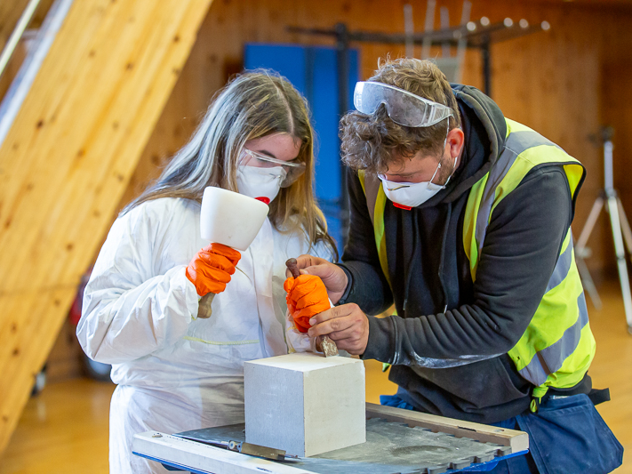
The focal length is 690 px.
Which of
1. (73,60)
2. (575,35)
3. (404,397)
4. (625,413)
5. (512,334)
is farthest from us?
(575,35)

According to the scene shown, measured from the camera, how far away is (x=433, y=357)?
4.59ft

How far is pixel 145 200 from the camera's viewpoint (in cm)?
158

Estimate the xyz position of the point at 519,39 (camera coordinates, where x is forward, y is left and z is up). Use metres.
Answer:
(6.95, -2.06, 2.00)

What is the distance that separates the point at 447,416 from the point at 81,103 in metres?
1.96

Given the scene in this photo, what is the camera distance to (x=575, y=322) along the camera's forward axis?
1472 mm

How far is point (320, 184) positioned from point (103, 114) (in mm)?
2505

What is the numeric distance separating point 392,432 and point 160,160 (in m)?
3.70

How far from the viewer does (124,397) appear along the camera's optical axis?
1556 millimetres

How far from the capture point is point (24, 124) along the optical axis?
2.63m

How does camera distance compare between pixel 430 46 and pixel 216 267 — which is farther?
pixel 430 46

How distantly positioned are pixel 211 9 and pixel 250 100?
3.55 metres

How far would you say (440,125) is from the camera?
4.44 feet

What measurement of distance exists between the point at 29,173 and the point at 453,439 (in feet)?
6.83

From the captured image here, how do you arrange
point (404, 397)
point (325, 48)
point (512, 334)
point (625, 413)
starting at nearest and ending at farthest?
1. point (512, 334)
2. point (404, 397)
3. point (625, 413)
4. point (325, 48)

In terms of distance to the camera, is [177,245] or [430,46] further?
[430,46]

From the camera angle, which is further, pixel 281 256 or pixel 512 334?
pixel 281 256

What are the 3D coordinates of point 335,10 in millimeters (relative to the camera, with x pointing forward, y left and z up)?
(5625, -160, 1856)

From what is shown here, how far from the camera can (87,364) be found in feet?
14.5

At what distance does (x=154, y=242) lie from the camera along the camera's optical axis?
1.54 meters

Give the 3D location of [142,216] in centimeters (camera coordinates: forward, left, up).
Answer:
(153, 39, 5)

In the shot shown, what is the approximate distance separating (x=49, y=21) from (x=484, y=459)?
2.40 metres

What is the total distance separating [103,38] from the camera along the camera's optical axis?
8.96 ft
